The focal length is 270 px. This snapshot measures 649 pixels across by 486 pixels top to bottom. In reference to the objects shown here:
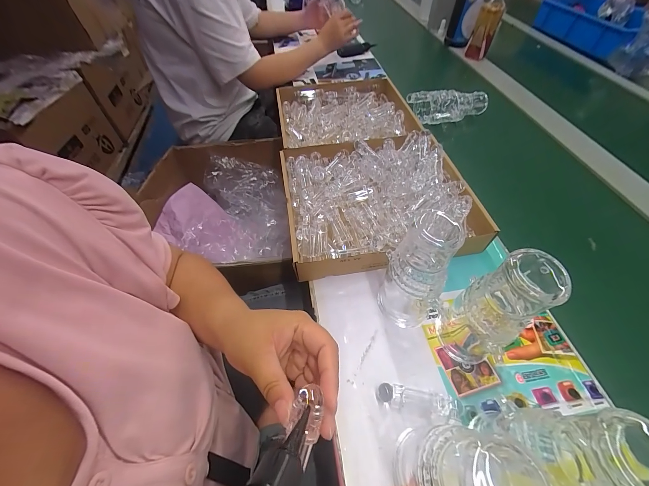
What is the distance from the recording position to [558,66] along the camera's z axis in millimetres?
1011

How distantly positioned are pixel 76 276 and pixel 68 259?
15 mm

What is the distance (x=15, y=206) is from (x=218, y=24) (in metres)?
0.679

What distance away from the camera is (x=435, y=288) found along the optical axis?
32.2 cm

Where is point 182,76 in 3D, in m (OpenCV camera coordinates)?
(-0.412, -0.483, 0.796)

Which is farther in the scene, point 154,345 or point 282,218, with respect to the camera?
point 282,218

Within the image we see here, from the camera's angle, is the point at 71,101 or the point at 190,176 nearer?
the point at 190,176

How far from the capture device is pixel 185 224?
28.66 inches

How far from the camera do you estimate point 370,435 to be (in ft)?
1.035

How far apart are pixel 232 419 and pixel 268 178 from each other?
0.660 m

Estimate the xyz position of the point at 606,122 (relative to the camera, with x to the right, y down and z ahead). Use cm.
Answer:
(98.4, -42.2, 95.6)

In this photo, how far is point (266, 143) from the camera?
81.5cm

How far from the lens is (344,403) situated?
1.101ft

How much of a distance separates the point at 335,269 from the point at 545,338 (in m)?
0.301

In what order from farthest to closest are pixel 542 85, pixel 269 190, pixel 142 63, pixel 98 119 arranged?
pixel 142 63, pixel 98 119, pixel 542 85, pixel 269 190

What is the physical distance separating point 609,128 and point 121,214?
1.444m

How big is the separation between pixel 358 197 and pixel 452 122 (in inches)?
14.86

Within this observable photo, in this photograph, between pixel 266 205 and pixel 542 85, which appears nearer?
pixel 266 205

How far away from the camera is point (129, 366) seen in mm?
216

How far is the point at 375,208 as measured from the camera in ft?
1.549

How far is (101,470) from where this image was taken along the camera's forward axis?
184 mm

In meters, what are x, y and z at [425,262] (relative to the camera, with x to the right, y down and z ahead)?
(0.119, 0.023, 0.321)

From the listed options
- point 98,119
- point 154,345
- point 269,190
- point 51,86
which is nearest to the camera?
point 154,345
